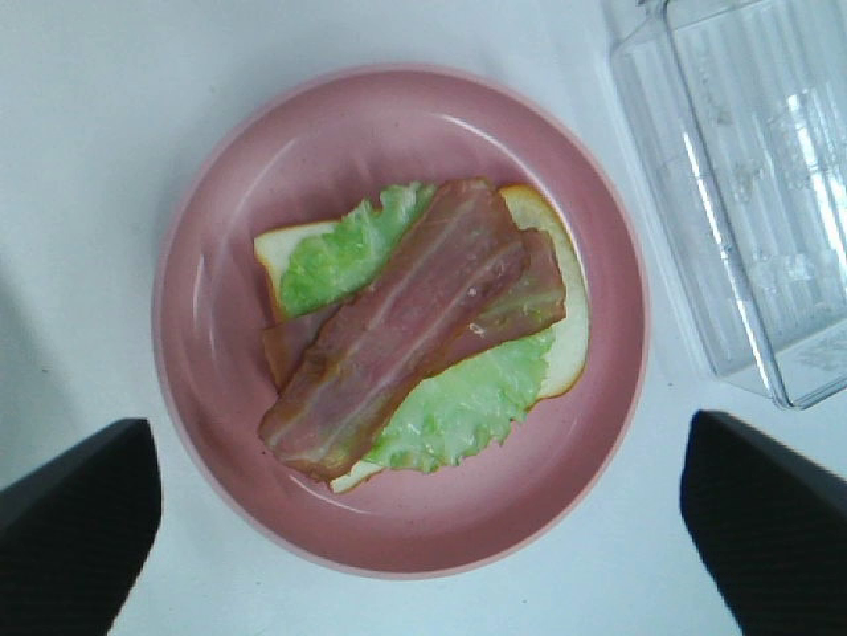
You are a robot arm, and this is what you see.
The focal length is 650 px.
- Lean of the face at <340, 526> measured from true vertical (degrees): 47
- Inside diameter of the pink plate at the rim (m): 0.202
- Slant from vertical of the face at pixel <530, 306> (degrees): 81
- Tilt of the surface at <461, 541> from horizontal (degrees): 56
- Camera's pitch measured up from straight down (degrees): 14
